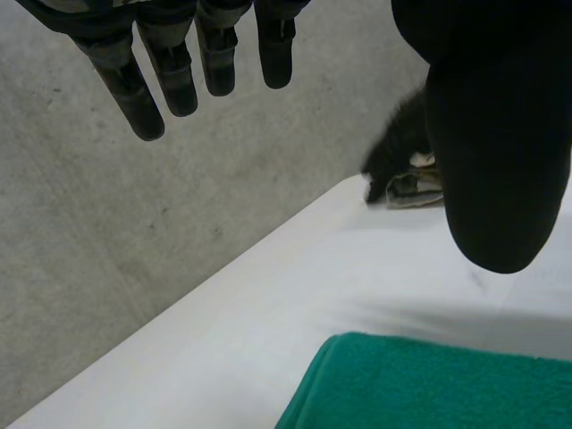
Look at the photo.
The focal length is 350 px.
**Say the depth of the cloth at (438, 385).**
10.0 in.

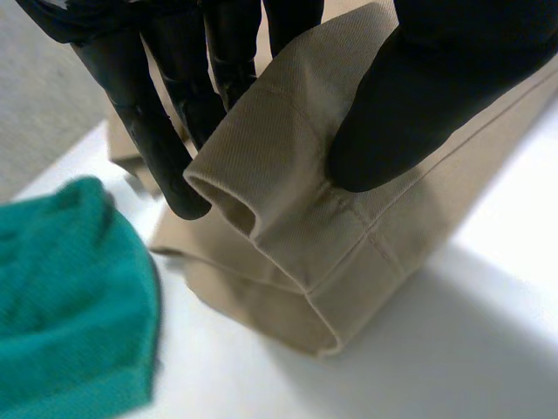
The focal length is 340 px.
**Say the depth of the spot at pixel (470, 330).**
6.1 in.

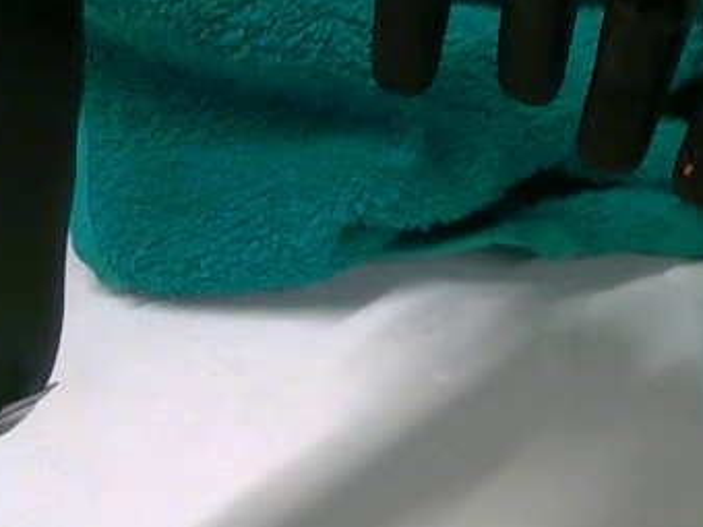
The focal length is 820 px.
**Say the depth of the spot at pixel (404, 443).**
8.9 in.

